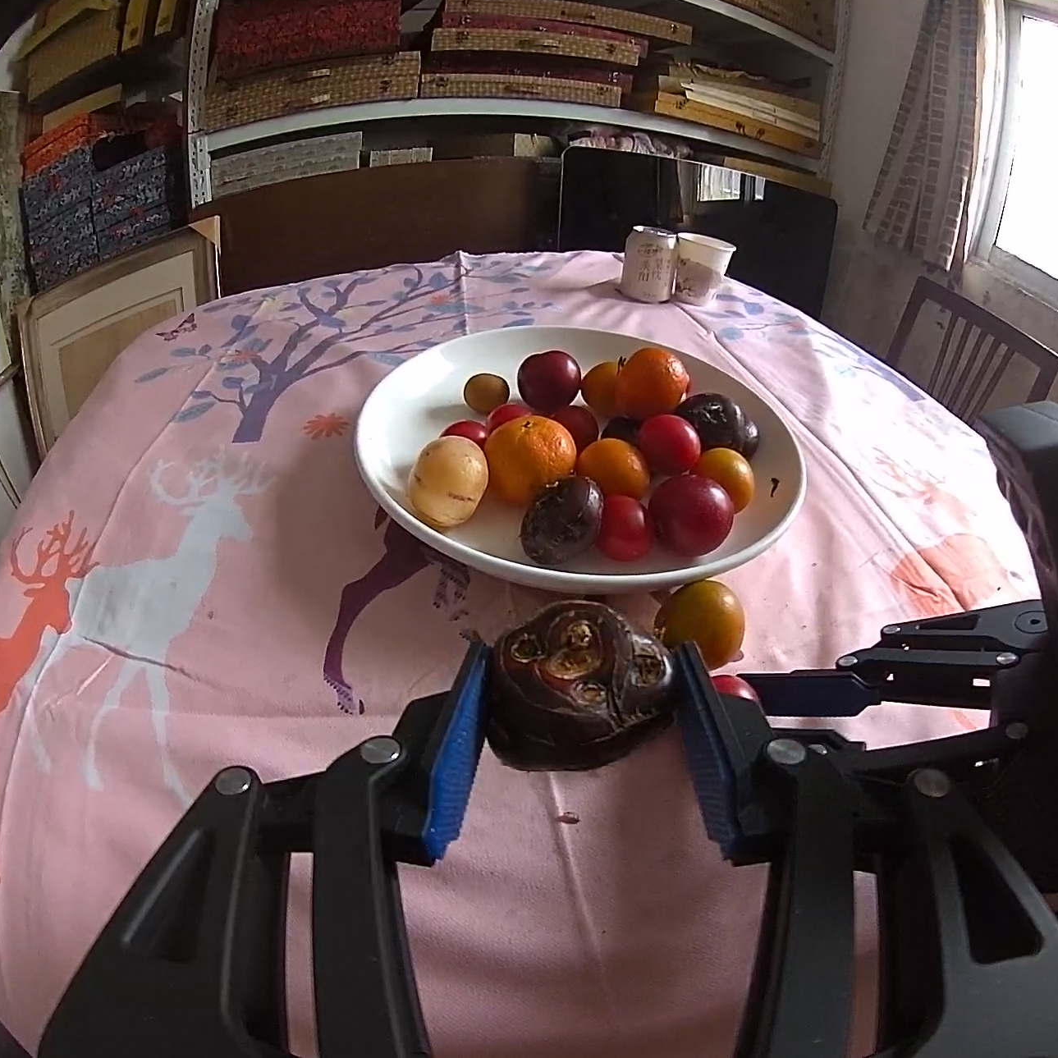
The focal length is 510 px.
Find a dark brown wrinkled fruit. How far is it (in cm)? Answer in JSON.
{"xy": [582, 697], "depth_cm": 10.0}
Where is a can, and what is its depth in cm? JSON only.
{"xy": [648, 265], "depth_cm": 54.1}
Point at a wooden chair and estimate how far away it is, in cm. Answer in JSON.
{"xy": [969, 360], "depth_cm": 74.0}
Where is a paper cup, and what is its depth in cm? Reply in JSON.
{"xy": [703, 265], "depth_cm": 54.4}
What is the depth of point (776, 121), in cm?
109.7
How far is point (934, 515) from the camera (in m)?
0.307
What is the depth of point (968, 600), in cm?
24.2
